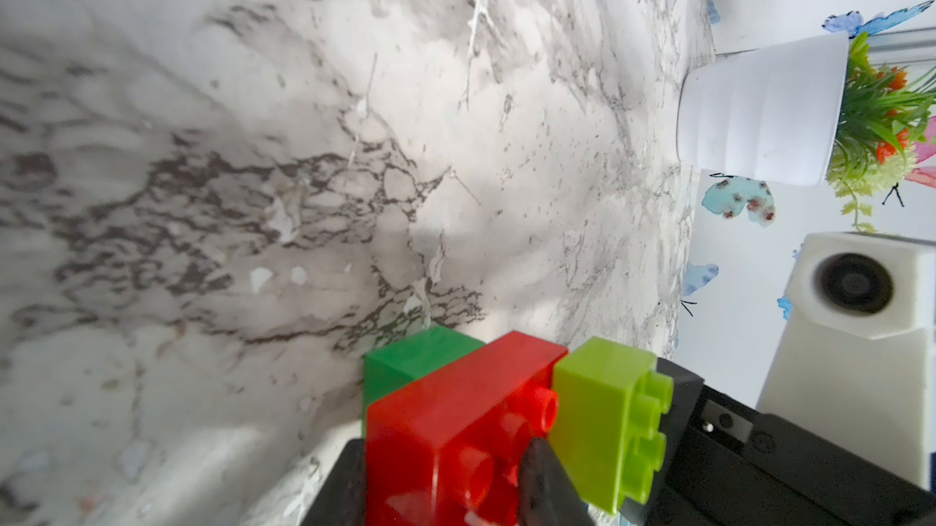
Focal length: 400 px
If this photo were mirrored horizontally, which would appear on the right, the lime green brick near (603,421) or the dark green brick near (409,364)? The dark green brick
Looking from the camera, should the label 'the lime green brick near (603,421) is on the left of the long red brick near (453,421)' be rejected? Yes
